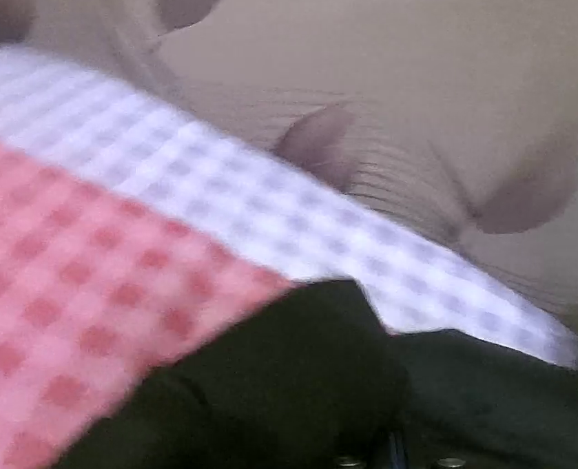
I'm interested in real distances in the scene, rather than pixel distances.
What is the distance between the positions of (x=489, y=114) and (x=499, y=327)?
0.128 metres

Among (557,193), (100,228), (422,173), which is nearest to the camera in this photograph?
(100,228)

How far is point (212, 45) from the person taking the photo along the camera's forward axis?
0.330m

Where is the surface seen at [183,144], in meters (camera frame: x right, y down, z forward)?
(-0.066, -0.056, 0.311)

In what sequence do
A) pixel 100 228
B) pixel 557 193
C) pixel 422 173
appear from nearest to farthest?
pixel 100 228 → pixel 557 193 → pixel 422 173

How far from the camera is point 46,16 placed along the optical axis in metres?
0.337

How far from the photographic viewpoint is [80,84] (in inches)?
13.01

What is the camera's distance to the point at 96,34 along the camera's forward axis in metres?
0.346

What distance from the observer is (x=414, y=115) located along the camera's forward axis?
0.998 ft

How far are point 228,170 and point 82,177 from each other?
89mm

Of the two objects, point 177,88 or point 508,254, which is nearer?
point 508,254

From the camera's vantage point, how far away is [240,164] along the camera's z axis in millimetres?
315

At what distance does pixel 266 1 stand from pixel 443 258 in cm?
20.0

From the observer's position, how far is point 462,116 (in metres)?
0.292

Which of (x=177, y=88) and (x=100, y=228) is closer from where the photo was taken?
(x=100, y=228)

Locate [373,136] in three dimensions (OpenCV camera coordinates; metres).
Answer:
(0.051, -0.063, 0.319)

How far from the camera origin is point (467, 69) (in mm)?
280

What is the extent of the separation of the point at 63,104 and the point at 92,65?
0.072m

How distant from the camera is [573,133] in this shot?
0.248m

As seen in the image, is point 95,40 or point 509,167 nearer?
point 509,167

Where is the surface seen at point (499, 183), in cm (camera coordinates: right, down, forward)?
(12.5, -3.3, 29.1)

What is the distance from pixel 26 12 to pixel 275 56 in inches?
8.08

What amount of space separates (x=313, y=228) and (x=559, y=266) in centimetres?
15.5
